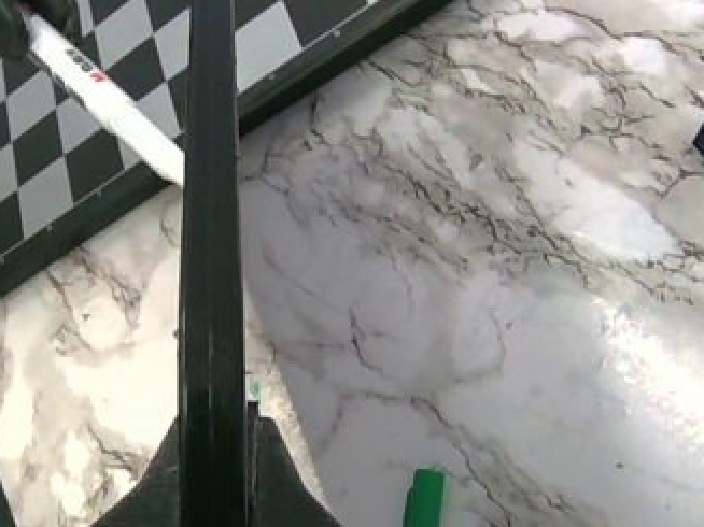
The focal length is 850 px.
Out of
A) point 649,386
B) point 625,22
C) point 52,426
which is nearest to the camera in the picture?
point 649,386

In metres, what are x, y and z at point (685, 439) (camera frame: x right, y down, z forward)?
(0.106, 0.057, 0.277)

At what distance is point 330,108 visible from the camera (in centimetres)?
39.8

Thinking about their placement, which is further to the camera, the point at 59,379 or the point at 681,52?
the point at 59,379

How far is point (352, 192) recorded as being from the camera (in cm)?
37.4

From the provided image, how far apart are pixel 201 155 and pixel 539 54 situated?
0.280 metres

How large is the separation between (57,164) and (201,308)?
0.383 meters

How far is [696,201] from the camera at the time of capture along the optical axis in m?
0.306

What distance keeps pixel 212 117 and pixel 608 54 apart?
27.1 centimetres

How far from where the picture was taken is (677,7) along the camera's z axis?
0.338 meters

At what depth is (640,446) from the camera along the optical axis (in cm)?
28.2

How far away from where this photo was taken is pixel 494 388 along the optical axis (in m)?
0.312

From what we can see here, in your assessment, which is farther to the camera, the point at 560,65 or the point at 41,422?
the point at 41,422

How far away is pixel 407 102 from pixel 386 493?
16.9 centimetres

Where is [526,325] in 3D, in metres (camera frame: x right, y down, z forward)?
(0.063, 0.023, 0.316)

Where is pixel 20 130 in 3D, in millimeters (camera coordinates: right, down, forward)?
(-189, -76, 471)

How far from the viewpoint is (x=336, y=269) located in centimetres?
36.2

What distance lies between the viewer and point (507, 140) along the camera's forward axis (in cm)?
34.9

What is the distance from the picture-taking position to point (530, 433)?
0.299m

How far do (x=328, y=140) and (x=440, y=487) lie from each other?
0.169m

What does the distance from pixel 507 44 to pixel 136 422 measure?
23.3 centimetres

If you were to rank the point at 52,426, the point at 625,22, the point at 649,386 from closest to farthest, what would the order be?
the point at 649,386, the point at 625,22, the point at 52,426

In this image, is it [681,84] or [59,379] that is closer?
[681,84]
